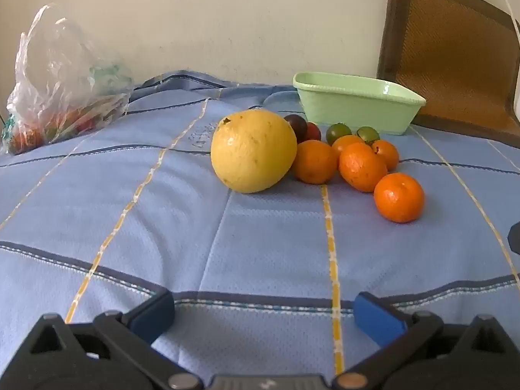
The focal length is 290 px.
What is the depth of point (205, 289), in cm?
15.3
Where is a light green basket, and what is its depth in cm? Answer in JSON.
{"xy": [355, 102], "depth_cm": 29.5}
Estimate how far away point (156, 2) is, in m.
0.347
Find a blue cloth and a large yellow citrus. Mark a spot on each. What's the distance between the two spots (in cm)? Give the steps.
Blue cloth: pixel (244, 263), depth: about 16.8 cm
Large yellow citrus: pixel (253, 152), depth: about 18.5 cm
Offset in the image plane: about 7.1 cm
Depth offset = 18.5 - 16.8 = 1.7 cm
Total distance = sqrt(offset in the image plane^2 + depth offset^2) = sqrt(7.1^2 + 1.7^2) = 7.3 cm
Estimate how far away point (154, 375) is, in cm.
6.0
